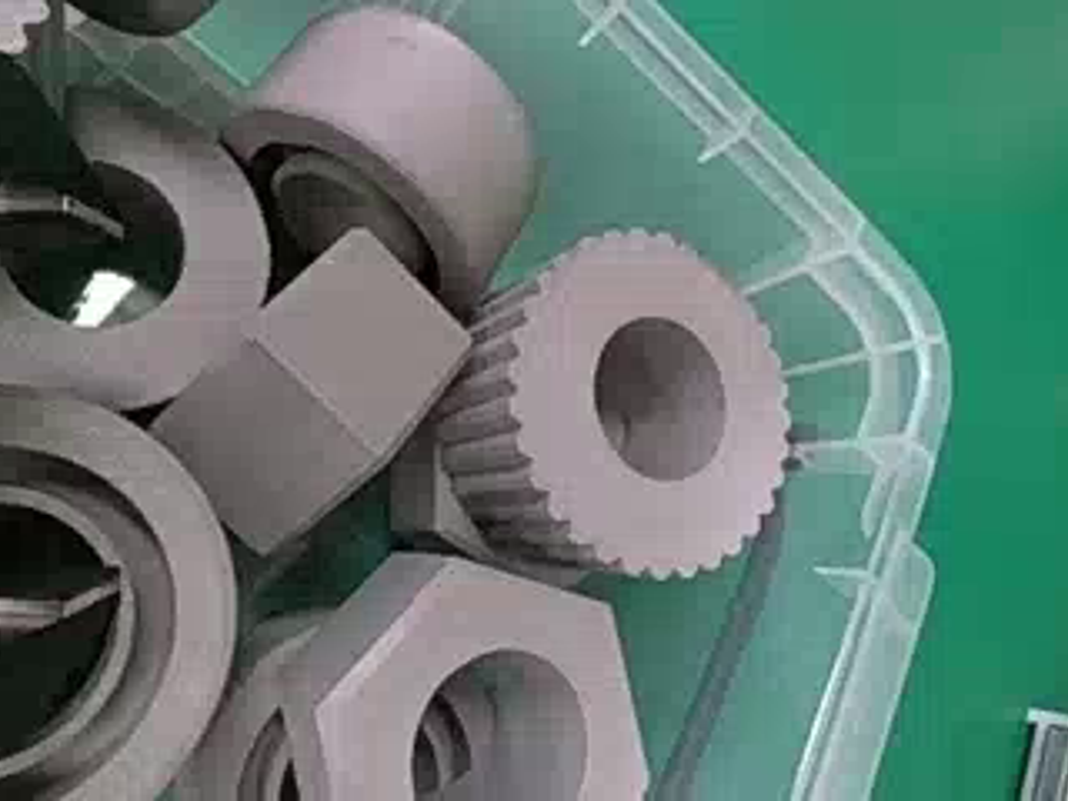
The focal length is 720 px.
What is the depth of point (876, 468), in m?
0.207
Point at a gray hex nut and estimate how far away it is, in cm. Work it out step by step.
Pixel: (292, 422)
Edges: (249, 329), (381, 461)
Apparent size = √((381 - 249)² + (461 - 329)²) = 187 px
Actual size ≈ 4.5 cm
Distance from the camera = focal length × actual size / apparent size = 720 × 4.5 / 187 = 17.3 cm
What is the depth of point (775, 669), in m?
0.192
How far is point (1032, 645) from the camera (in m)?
0.425
